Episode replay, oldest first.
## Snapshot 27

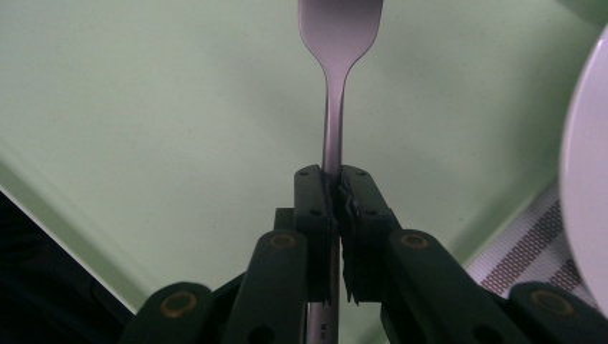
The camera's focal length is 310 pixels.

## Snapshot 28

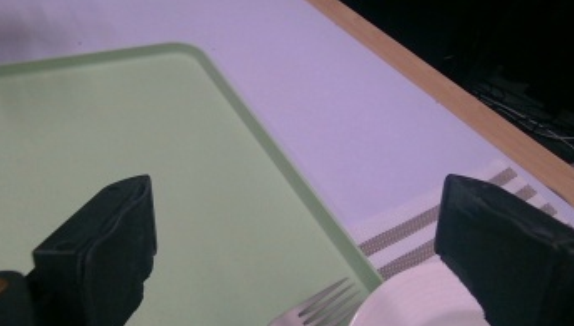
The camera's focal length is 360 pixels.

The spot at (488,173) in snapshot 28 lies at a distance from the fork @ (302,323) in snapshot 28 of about 25.9 cm.
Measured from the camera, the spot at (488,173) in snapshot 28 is 37.6 cm away.
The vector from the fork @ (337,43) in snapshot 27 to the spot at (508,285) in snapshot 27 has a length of 15.2 cm.
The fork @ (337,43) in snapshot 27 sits 8.7 cm from the camera.
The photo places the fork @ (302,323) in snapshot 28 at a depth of 22.7 cm.
